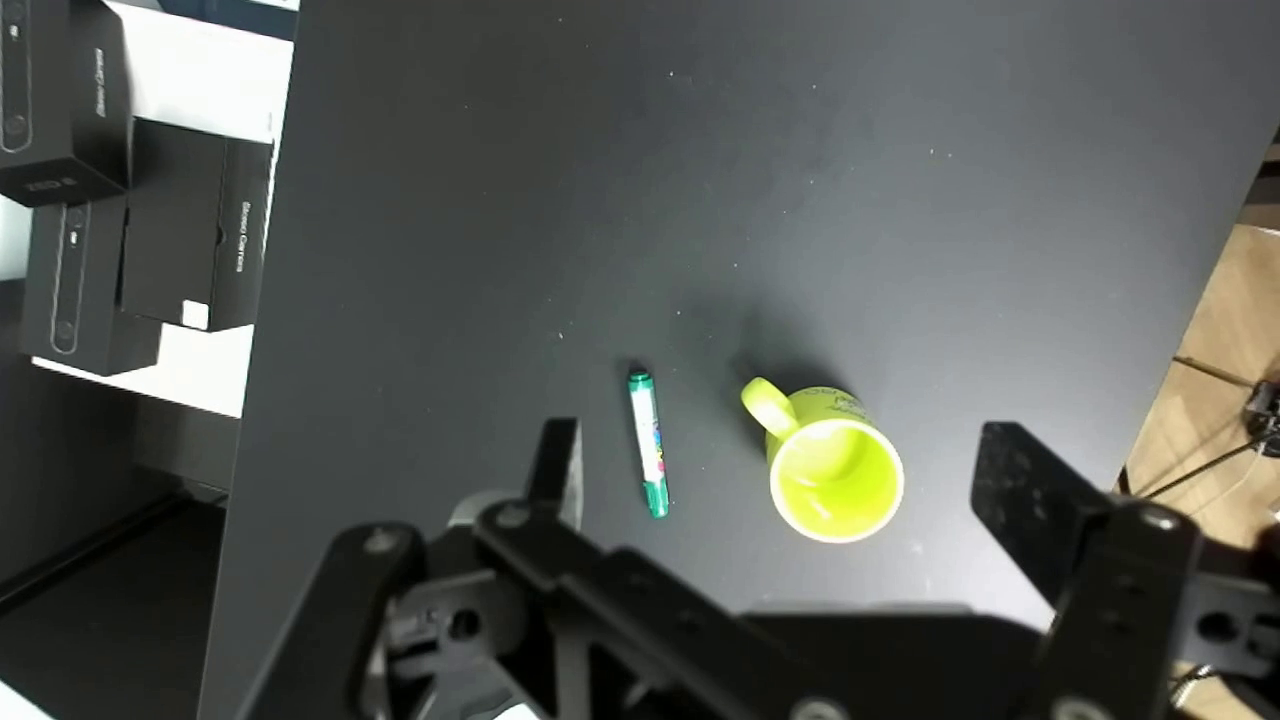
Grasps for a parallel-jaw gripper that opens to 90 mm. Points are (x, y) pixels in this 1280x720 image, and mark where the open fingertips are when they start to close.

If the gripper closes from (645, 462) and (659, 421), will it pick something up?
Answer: No

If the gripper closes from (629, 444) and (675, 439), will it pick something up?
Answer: Yes

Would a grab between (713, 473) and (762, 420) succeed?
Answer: No

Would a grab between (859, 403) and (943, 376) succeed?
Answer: No

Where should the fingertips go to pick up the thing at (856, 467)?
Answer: [[760, 452], [890, 424]]

